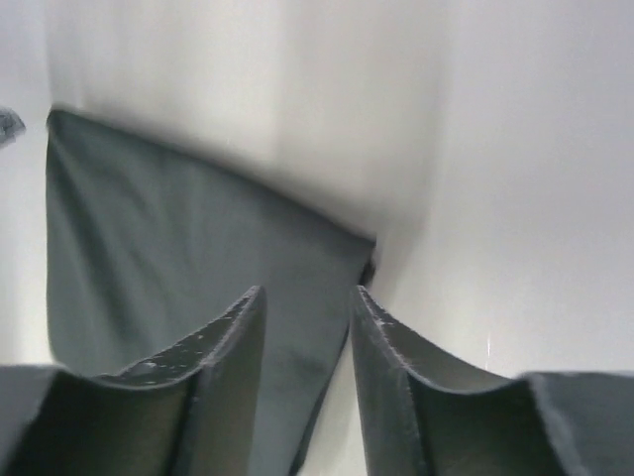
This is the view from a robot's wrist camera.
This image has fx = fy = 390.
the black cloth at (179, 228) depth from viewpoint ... 10 inches.
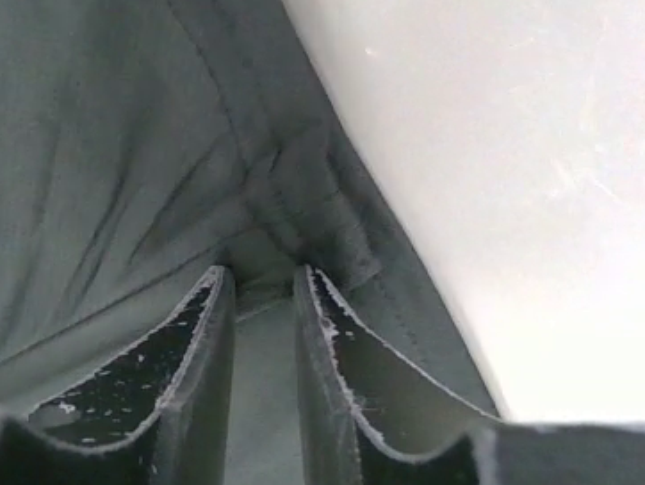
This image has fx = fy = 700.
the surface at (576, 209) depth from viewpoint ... 6 inches.
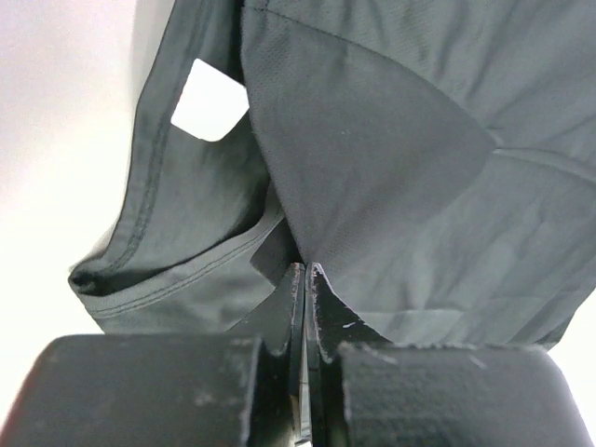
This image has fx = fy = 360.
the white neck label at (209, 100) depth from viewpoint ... 6 inches.
